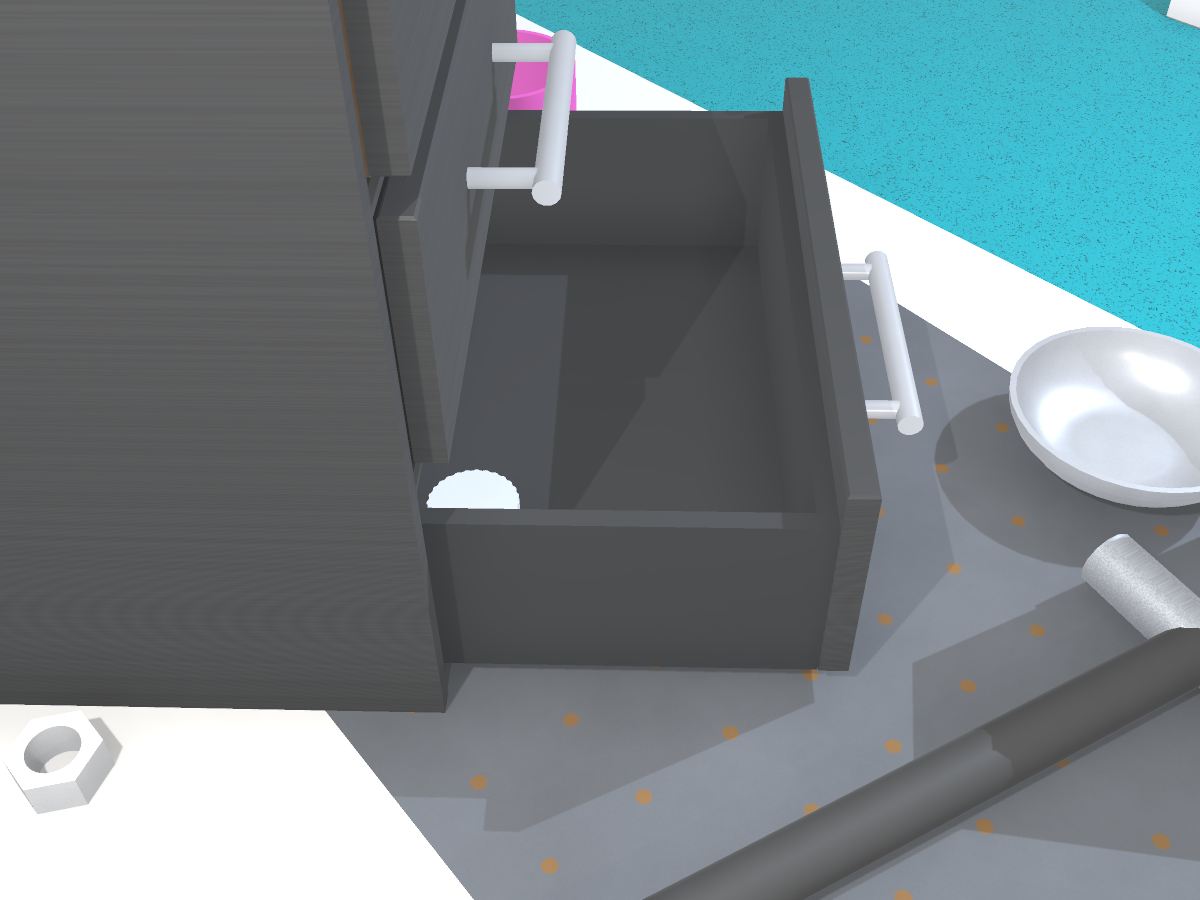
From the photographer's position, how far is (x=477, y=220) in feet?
1.680

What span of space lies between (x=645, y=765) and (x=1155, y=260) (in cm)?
166.7

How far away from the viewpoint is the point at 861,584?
0.481 m

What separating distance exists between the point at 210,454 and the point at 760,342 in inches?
12.86

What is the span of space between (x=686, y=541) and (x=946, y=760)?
0.407 ft

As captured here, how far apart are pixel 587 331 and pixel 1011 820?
32.1cm

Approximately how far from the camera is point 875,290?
612mm

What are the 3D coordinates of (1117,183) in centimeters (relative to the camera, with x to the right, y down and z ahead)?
(82.3, -42.4, 205.9)

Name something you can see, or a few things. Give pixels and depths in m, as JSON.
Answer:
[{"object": "nut", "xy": [50, 744], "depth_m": 0.503}]

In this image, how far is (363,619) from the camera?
0.481 metres

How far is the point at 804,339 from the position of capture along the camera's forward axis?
542mm

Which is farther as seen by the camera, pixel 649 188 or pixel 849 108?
pixel 849 108

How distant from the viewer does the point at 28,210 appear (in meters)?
0.360

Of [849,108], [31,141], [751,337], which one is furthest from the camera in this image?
[849,108]

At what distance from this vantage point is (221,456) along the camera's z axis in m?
0.424

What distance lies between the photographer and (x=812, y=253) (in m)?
0.556

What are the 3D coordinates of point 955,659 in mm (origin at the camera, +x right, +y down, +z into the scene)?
(147, 87, 536)

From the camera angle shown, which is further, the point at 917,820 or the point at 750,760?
the point at 750,760
